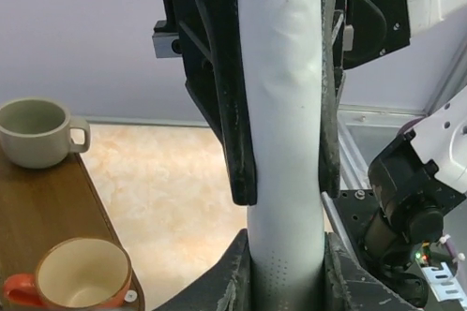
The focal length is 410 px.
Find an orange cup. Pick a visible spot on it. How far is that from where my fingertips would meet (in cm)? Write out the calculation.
Where the fingertips would meet: pixel (289, 242), depth ≈ 14.9 cm
Orange cup: pixel (80, 280), depth ≈ 29.0 cm
Forward = object depth − fingertip depth = 29.0 − 14.9 = 14.1 cm
Right of the fingertips ≈ -15.1 cm
Down from the fingertips ≈ 4.7 cm
Straight-line distance = √(forward² + right² + down²) = √(14.1² + (-15.1)² + 4.7²) = 21.2 cm
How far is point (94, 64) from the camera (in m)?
0.558
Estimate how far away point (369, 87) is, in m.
0.704
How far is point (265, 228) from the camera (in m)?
0.107
